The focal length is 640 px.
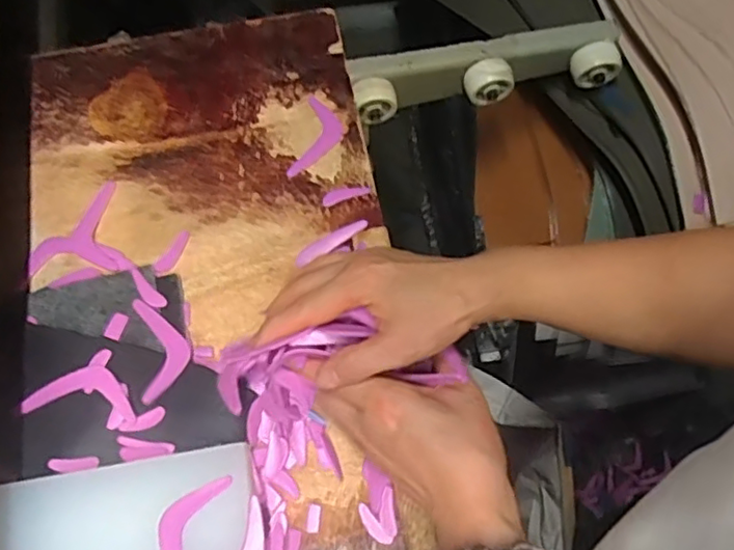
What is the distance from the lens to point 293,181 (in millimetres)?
501

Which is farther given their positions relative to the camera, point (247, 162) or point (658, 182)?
point (658, 182)

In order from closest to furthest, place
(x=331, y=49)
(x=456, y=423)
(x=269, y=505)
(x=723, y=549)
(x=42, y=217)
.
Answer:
(x=723, y=549) → (x=456, y=423) → (x=269, y=505) → (x=42, y=217) → (x=331, y=49)

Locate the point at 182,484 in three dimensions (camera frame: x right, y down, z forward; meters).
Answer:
(-0.111, 0.125, 0.384)

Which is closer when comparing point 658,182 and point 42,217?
point 42,217

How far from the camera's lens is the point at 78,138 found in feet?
1.697

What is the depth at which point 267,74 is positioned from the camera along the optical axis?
539mm

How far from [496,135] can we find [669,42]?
0.736ft

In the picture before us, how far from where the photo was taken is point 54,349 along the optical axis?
0.440 m

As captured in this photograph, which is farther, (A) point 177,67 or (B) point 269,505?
(A) point 177,67

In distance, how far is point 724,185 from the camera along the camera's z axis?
0.555 m

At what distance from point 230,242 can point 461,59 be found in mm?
275

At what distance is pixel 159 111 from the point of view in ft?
1.726

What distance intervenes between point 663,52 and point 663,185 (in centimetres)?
12.0

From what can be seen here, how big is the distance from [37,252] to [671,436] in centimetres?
117.2

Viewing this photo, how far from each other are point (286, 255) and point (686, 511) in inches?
12.03

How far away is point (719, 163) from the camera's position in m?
0.555

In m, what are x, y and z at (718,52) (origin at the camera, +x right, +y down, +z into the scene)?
(0.312, -0.198, 0.573)

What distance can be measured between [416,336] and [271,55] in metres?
0.306

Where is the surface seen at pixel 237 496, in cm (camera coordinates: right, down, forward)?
(-7.8, 13.2, 38.3)

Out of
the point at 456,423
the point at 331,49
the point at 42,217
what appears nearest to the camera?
the point at 456,423

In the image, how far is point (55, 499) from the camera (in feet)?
1.245

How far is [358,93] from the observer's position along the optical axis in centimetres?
57.2
